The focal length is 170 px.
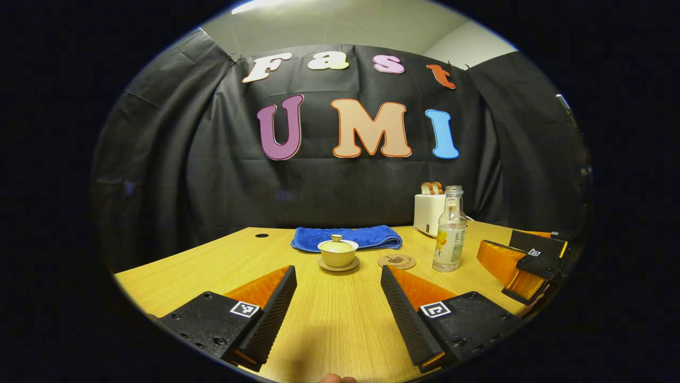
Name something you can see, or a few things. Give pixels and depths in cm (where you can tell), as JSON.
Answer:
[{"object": "wooden table", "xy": [329, 324]}, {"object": "pale yellow teacup", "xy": [338, 255], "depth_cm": 30.3}, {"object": "uncapped clear water bottle", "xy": [449, 230]}, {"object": "round brown coaster", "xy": [397, 261], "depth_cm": 34.3}]

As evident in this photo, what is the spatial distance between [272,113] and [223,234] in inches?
26.91

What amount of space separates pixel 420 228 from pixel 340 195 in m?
0.355

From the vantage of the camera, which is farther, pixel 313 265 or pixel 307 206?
pixel 307 206

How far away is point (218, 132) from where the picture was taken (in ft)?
2.100

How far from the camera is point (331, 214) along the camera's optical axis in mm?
711

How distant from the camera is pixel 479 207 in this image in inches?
26.61

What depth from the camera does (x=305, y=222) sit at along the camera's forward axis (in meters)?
0.718

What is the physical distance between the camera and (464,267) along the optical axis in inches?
10.08

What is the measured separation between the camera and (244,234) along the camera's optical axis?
57.7cm

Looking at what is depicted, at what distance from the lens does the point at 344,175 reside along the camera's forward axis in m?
0.683

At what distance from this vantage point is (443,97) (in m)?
0.657

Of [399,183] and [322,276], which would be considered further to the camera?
[399,183]

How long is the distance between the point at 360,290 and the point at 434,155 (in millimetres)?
704

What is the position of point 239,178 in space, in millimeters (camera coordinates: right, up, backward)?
(-462, 87, -689)

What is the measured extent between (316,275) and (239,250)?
0.258 meters

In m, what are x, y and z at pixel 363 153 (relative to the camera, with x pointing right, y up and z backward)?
(0.101, 0.192, -0.669)

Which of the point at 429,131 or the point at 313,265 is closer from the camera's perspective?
the point at 313,265
